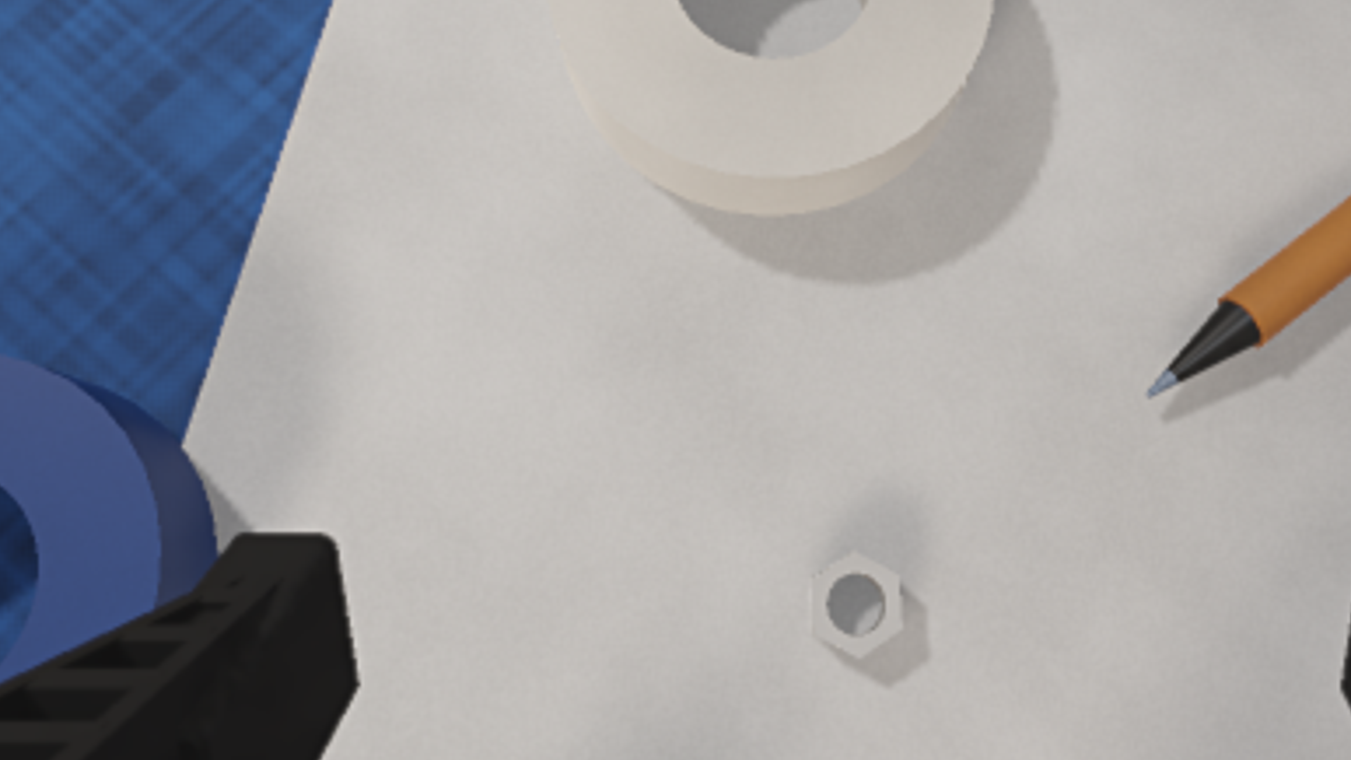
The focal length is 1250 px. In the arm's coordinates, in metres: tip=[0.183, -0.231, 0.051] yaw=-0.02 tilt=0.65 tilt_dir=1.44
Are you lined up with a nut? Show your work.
Nut: at (883, 621)
Where the gripper would land, going straight down: (805, 610)
Gap right in the image ≈ 0.011 m
Gap up in the image ≈ -0.001 m
Image right, in the arm's axes = (cos(yaw), sin(yaw)) = (cos(-0.02), sin(-0.02)) = (1.000, -0.020)
Image up, in the arm's axes = (-sin(yaw), cos(yaw)) = (0.020, 1.000)
Move = gap right × image right + gap up × image up = 0.011 × (1.000, -0.020) + (-0.001) × (0.020, 1.000) = (0.011, -0.001) m
New position = tip + move = (0.183, -0.231) + (0.011, -0.001) = (0.194, -0.232) m
Distance to move = √(0.011² + (-0.001)²) = 0.011 m
Lined up (within 0.02 m)? 0.011 < 0.02, so yes
